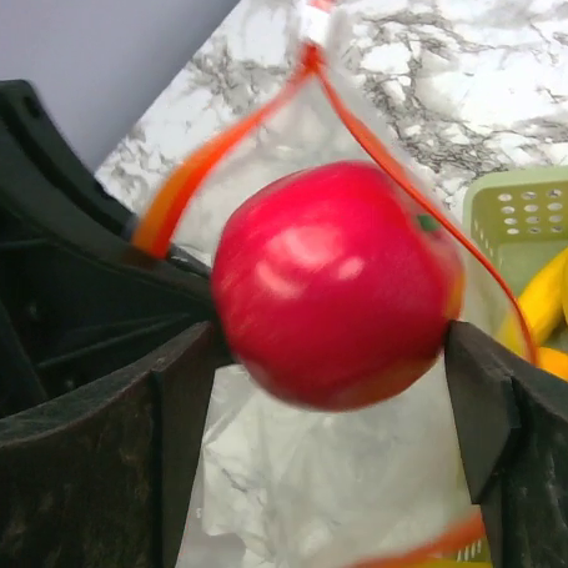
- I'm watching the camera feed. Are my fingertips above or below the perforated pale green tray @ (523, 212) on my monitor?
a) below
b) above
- a
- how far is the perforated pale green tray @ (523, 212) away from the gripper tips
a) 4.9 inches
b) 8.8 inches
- b
